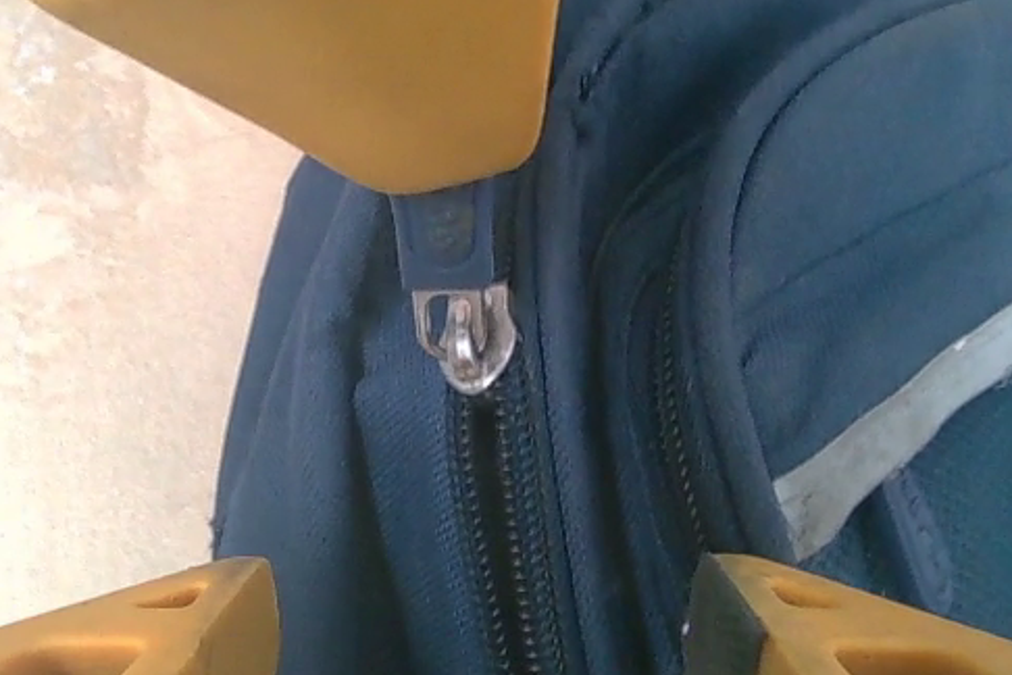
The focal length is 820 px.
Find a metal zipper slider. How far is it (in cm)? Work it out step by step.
Position in the image: (467, 330)
Endpoints: (413, 298), (505, 283)
Size in the image = √((505 − 413)² + (298 − 283)²) = 93 px
Physical size ≈ 1.1 cm
Depth = focal length × physical size / size in the image = 820 × 1.1 / 93 = 9.7 cm
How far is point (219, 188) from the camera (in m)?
0.23
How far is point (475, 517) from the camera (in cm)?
11.0
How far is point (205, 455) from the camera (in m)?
0.20
